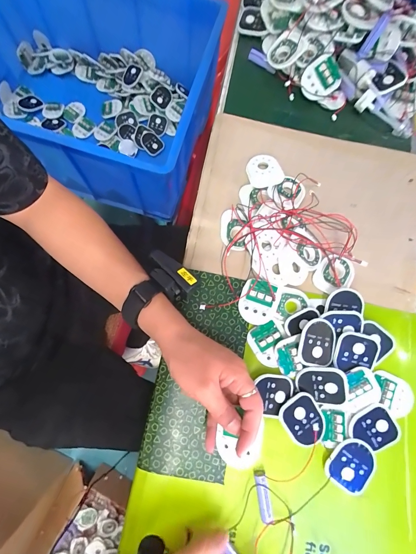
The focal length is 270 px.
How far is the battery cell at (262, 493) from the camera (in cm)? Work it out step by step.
Edge pixels: (259, 469), (267, 524)
Actual size ≈ 6.4 cm
Apparent size = sqrt((267 - 259)^2 + (524 - 469)^2) = 56 px
Depth = focal length * actual size / apparent size = 270 * 6.4 / 56 = 30.9 cm
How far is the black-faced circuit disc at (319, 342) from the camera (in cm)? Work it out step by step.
Edge pixels: (316, 318), (316, 366)
Actual size ≈ 5.9 cm
Apparent size = 366 - 318 = 48 px
Depth = focal length * actual size / apparent size = 270 * 5.9 / 48 = 33.2 cm
